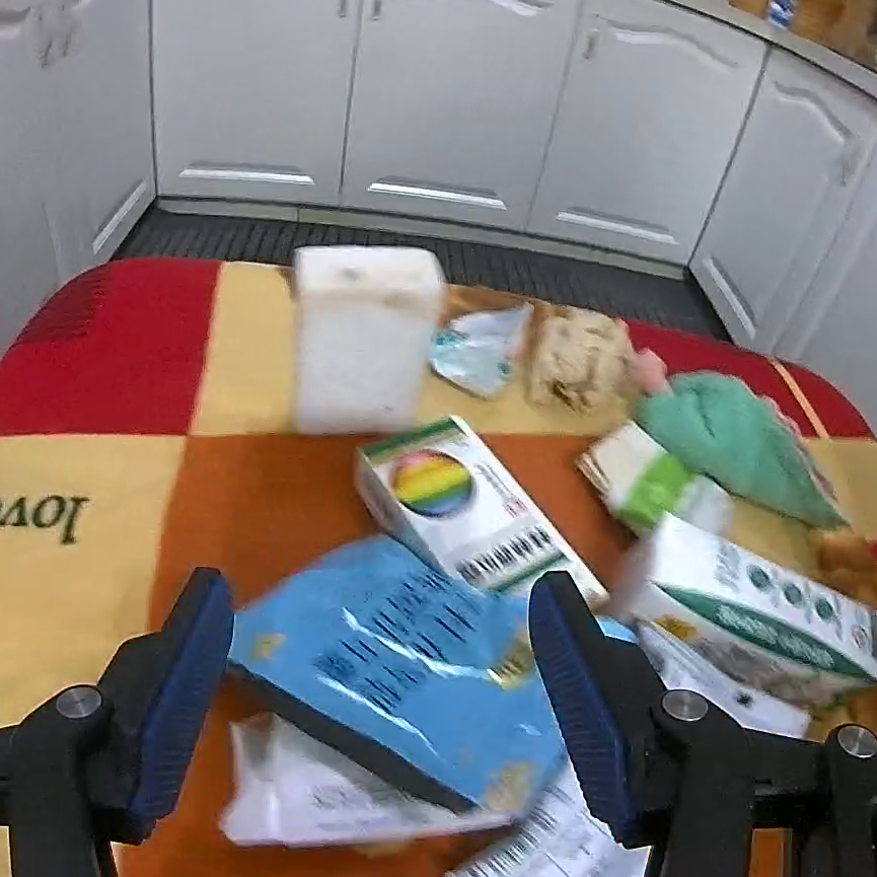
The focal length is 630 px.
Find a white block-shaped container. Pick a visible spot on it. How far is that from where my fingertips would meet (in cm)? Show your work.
Where the fingertips would meet: pixel (378, 596), depth ≈ 13.1 cm
White block-shaped container: pixel (364, 341), depth ≈ 24.8 cm
Ahead = object depth − fingertip depth = 24.8 − 13.1 = 11.7 cm
Right of the fingertips ≈ -0.6 cm
Down from the fingertips ≈ -7.2 cm
Total distance = √(ahead² + right² + down²) = √(11.7² + (-0.6)² + (-7.2)²) = 13.8 cm
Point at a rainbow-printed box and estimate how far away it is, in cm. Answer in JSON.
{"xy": [460, 513], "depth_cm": 23.6}
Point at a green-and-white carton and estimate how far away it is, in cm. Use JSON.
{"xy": [754, 614], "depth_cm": 19.0}
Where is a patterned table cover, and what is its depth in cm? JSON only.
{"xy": [65, 422], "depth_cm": 28.0}
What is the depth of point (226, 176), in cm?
136.7
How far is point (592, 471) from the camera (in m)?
0.271
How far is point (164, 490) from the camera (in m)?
0.261
